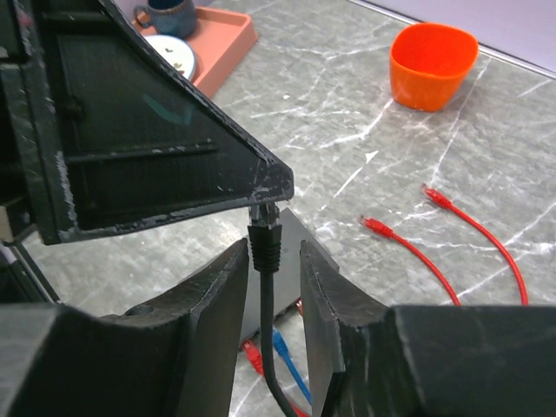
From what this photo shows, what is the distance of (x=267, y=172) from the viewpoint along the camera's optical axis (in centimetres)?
13.4

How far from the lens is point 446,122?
49.7 centimetres

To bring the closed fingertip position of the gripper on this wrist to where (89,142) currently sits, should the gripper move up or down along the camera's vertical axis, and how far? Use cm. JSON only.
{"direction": "up", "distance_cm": 3.8}

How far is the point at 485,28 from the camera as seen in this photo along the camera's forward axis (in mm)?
554

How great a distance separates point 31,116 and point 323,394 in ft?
0.32

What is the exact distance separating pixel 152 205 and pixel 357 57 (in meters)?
0.56

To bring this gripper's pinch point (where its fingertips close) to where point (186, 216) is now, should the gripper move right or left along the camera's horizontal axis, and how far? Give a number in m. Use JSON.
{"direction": "left", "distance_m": 0.029}

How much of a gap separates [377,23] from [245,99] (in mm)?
295

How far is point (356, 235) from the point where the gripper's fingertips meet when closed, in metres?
0.29

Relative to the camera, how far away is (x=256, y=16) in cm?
67.9

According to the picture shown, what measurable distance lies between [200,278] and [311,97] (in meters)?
0.50

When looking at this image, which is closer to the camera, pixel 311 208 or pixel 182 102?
pixel 182 102

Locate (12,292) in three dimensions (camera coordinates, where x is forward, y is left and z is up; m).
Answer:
(0.428, 0.344, -0.108)

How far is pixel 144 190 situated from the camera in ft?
0.37

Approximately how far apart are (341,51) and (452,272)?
417 millimetres

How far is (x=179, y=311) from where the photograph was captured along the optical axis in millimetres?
74

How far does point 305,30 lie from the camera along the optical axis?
0.64m

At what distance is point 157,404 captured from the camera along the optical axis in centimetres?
5.5

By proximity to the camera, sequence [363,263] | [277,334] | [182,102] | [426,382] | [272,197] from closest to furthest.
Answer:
[426,382] < [182,102] < [272,197] < [277,334] < [363,263]

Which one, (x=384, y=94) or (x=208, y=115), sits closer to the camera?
(x=208, y=115)

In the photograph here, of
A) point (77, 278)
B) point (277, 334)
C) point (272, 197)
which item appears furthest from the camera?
point (77, 278)

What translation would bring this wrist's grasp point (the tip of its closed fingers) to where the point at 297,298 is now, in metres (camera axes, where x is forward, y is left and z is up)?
(0.220, -0.019, -0.081)

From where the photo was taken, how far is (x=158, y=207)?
0.380 feet

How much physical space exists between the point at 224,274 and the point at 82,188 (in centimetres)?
5.0

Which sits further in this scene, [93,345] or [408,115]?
[408,115]

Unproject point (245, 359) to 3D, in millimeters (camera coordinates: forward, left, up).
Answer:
(368, 42, -165)

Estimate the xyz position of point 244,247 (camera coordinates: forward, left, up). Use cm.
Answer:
(13.2, 1.5, -1.6)
